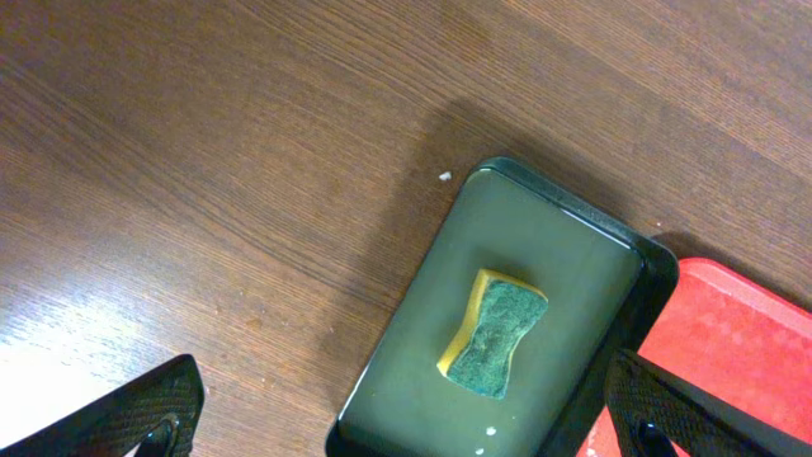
Query: Along the approach direction, how far must the gripper still advance to reach the red tray at (728,338)?
Result: About 21.9 cm
Query: How far is the fingertip position from the sponge at (505,310)?
Result: About 24.3 cm
Query: How far does the red tray at (728,338) sit to either side of the jaws?
Result: Right by 29.3 cm
